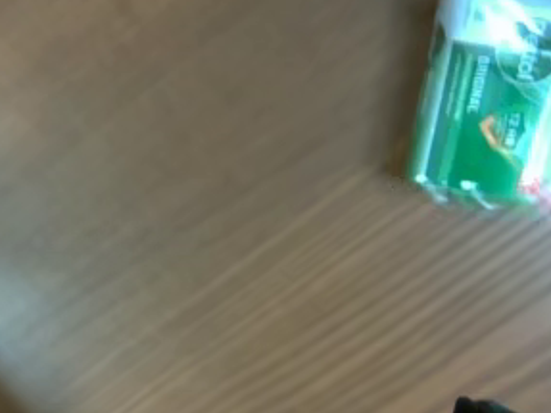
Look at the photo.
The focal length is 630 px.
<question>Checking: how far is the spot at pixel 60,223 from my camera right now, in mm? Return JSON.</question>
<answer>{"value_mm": 309}</answer>
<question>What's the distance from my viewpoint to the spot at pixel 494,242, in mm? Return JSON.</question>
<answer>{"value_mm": 324}</answer>
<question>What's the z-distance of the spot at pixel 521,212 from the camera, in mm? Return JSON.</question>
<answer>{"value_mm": 322}</answer>
